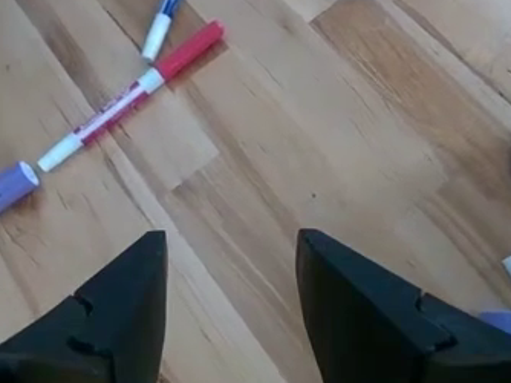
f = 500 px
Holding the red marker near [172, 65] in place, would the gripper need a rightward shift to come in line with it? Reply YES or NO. NO
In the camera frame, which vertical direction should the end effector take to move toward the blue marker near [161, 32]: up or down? up
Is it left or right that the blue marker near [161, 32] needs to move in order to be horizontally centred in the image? right
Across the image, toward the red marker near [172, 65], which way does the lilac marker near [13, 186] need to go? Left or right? right
